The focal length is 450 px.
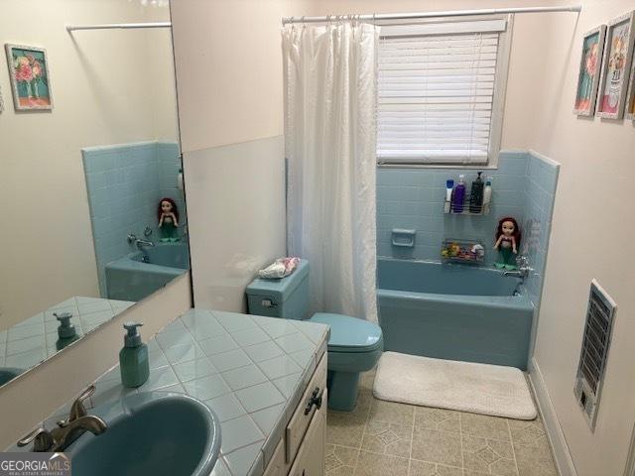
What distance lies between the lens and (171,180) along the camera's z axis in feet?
5.13

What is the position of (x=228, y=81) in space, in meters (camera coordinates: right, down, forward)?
(-0.38, -0.68, 1.96)

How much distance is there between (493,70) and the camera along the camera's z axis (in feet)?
10.2

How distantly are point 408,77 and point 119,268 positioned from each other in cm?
257

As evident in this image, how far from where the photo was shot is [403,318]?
9.53 feet

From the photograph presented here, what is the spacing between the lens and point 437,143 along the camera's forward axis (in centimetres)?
331

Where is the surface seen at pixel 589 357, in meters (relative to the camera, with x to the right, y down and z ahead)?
(1.04, 0.46, 1.73)

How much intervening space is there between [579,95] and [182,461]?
2215 millimetres

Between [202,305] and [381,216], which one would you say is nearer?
[202,305]

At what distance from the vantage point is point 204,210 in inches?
69.6

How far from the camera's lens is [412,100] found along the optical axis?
328 centimetres

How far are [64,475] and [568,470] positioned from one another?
1.91m

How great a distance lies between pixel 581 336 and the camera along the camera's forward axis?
1.87 metres

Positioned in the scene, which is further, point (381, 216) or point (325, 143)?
point (381, 216)

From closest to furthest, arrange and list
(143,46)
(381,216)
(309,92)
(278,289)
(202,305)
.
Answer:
1. (143,46)
2. (202,305)
3. (278,289)
4. (309,92)
5. (381,216)

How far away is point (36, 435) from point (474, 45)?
3.21m

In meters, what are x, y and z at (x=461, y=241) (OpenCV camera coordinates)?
(1.08, 0.03, 3.39)

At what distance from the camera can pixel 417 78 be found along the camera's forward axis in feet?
10.6

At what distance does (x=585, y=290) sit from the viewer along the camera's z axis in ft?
6.12

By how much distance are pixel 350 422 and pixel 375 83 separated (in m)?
1.83

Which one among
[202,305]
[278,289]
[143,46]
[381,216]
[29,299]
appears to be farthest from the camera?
[381,216]

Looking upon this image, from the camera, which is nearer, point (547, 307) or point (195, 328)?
point (195, 328)

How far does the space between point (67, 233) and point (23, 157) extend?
0.76 ft
